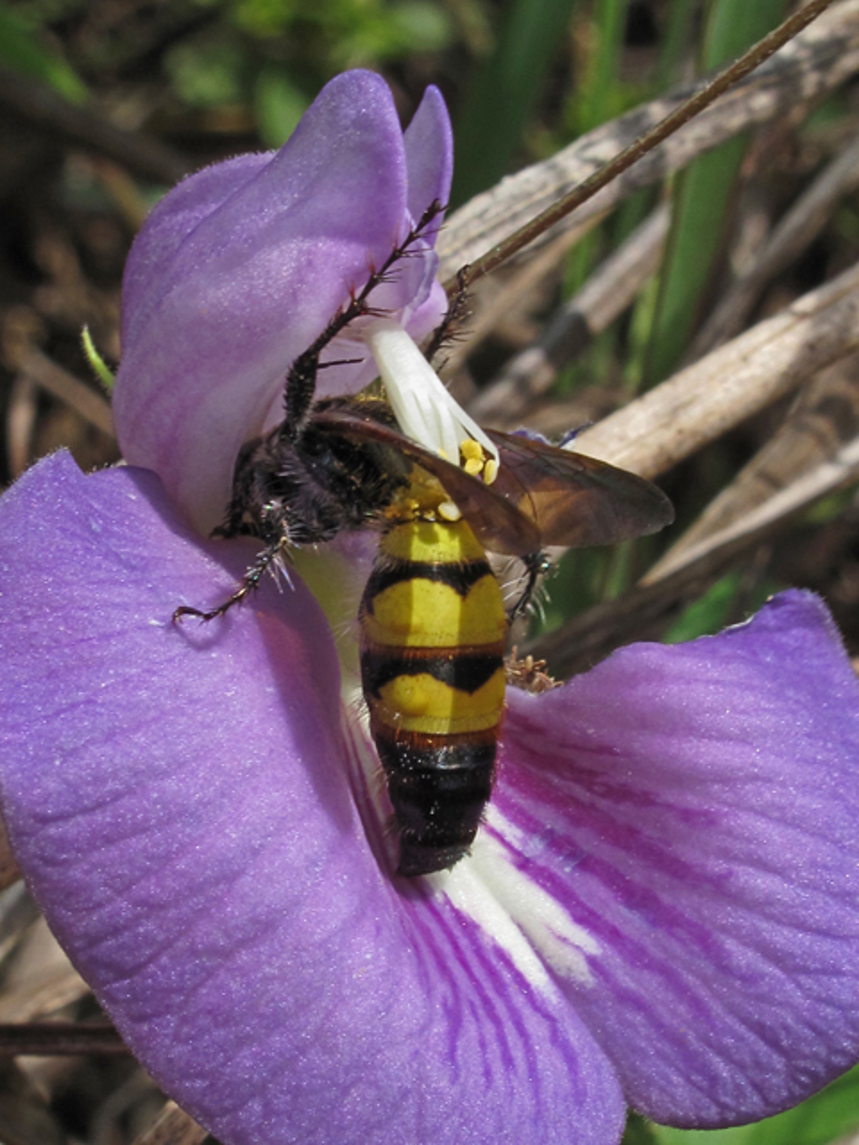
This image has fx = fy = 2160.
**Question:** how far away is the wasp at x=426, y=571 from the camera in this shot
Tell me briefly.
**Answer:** It's roughly 8.9 cm from the lens.

